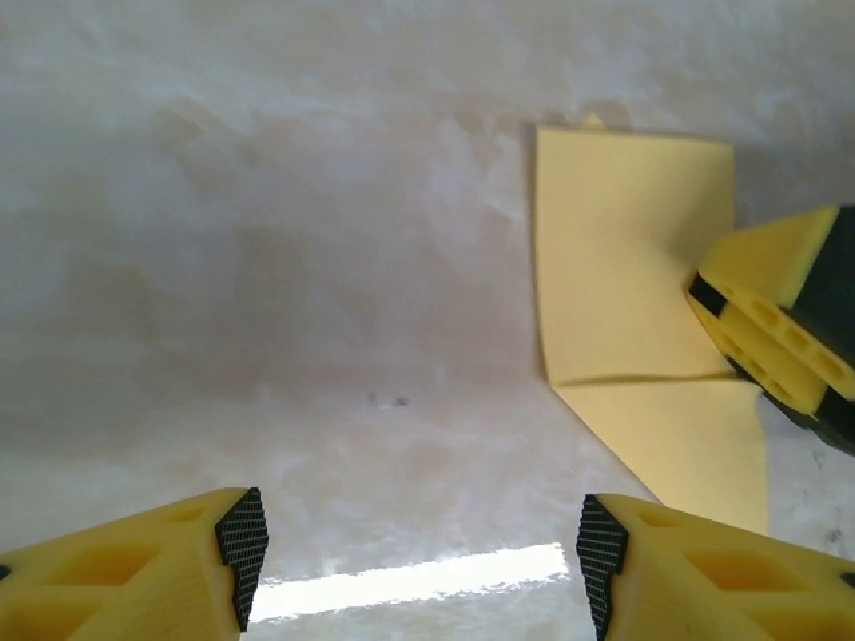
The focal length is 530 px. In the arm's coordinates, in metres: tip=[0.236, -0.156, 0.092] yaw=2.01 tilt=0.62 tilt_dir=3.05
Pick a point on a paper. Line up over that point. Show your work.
Paper: pixel (633, 207)
Going straight down, the gripper lands at: (337, 446)
Gap right in the picture ≈ 0.116 m
Gap up in the picture ≈ 0.089 m
Picture right, in the arm's axes = (cos(yaw), sin(yaw)) = (cos(2.01), sin(2.01)) = (-0.425, 0.905)
Picture up, in the arm's axes = (-sin(yaw), cos(yaw)) = (-0.905, -0.425)
Move = gap right × picture right + gap up × picture up = 0.116 × (-0.425, 0.905) + 0.089 × (-0.905, -0.425) = (-0.130, 0.067) m
Target = tip + move = (0.236, -0.156) + (-0.130, 0.067) = (0.106, -0.089) m
Distance to move = √((-0.130)² + 0.067²) = 0.146 m
Lined up before the move (within 0.02 m)? 0.146 ≥ 0.02, so no
